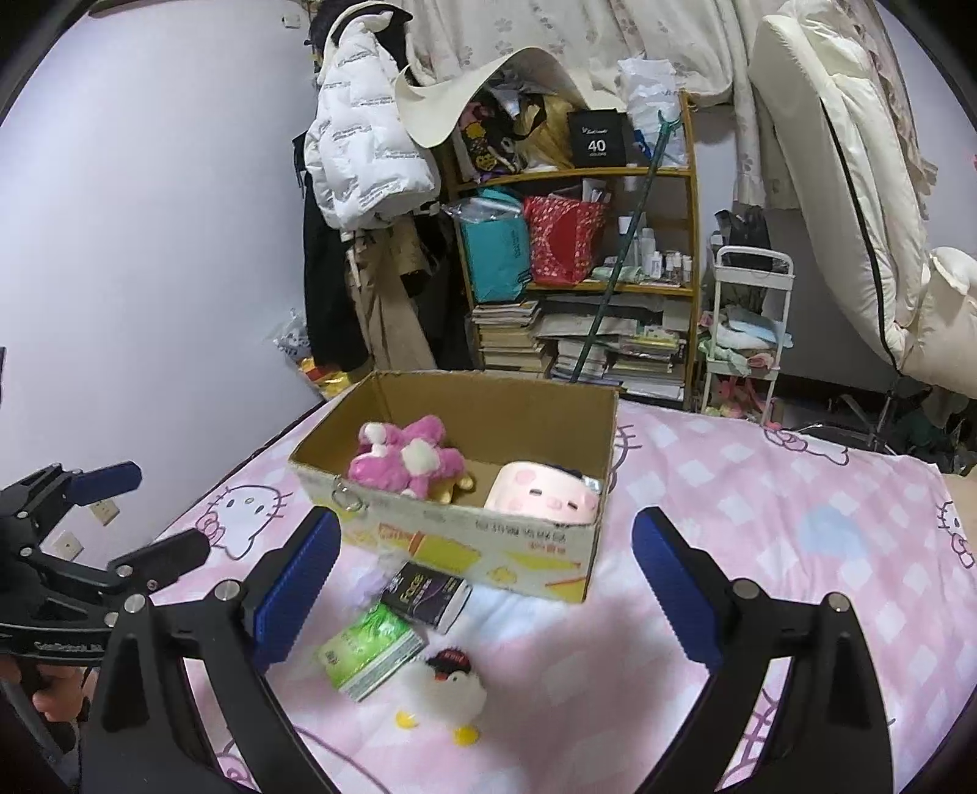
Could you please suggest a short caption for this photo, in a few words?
Plush toys on a pink bedspread
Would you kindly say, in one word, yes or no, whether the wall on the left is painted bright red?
No
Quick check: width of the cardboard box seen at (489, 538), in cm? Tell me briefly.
17.7 cm, roughly.
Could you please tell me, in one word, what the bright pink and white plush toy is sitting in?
Box
